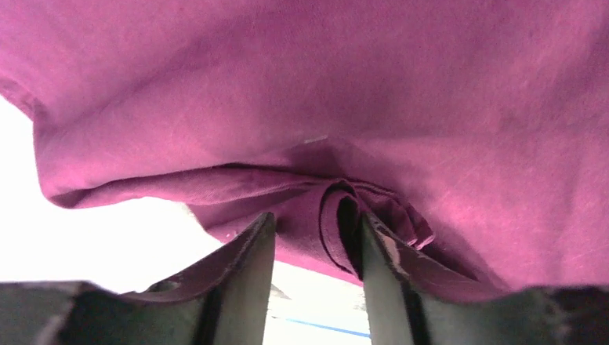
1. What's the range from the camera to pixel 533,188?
Depth: 12.2 cm.
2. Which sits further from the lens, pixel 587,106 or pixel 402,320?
Pixel 587,106 is further.
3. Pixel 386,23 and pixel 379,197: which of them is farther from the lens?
The farther one is pixel 379,197.
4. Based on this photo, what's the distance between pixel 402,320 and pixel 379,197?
Just about 9.0 cm.
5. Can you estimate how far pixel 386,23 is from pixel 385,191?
Roughly 7.5 cm.
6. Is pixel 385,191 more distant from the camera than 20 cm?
no
